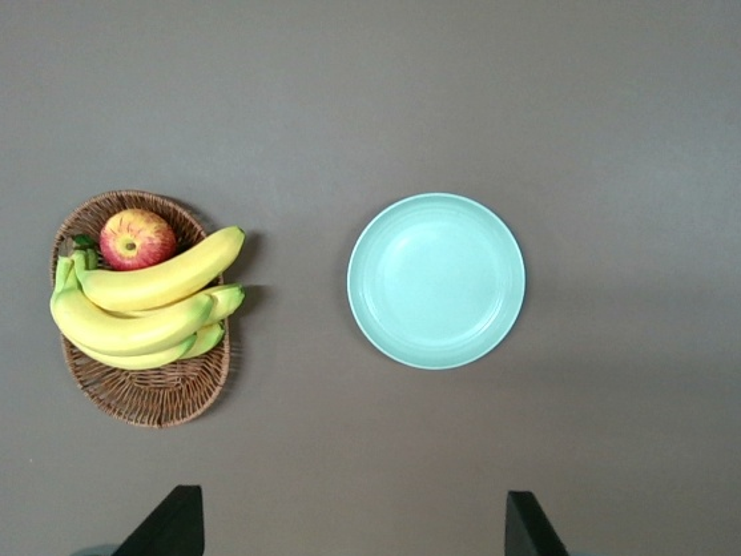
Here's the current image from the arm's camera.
In physical terms, which is narrower: the pale mint-green round plate near (438,266) or the apple?
apple
Taking the pale mint-green round plate near (438,266) as reference, does the apple lie to the right or left of it in the picture?
left
Left or right: which way does the basket near (168,395) travel to reach the pale mint-green round plate near (438,266) in this shot?
right
In the image, is the pale mint-green round plate near (438,266) down or up with respect to the basket near (168,395)?
up
vertically in the picture, does the apple go down or up to reach the basket near (168,395)?
down
